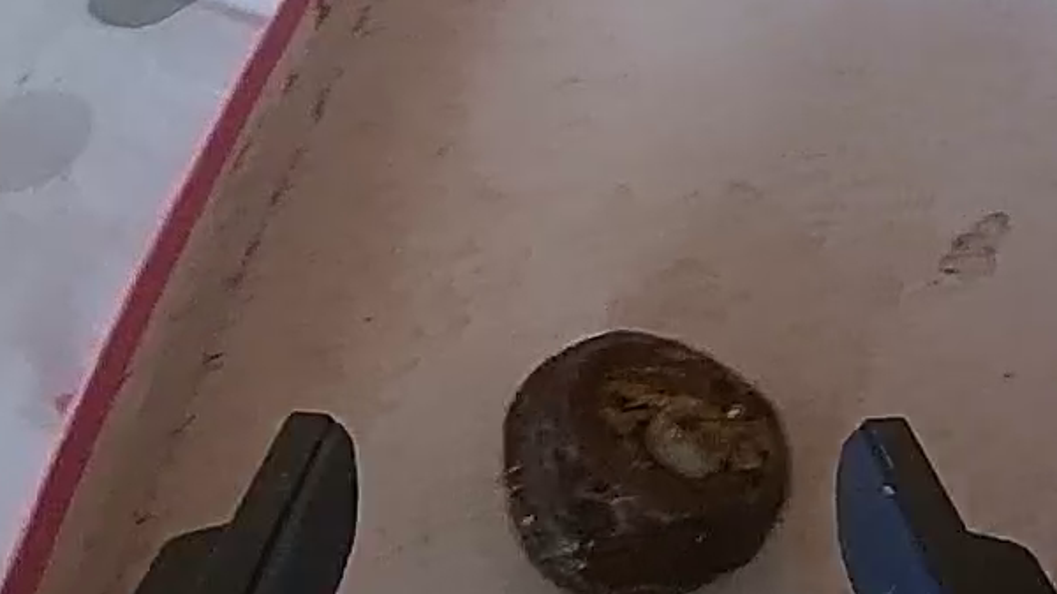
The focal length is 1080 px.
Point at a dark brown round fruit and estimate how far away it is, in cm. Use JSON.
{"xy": [645, 460], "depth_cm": 15.0}
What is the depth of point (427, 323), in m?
0.191
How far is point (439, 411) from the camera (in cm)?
17.8
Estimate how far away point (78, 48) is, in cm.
23.8
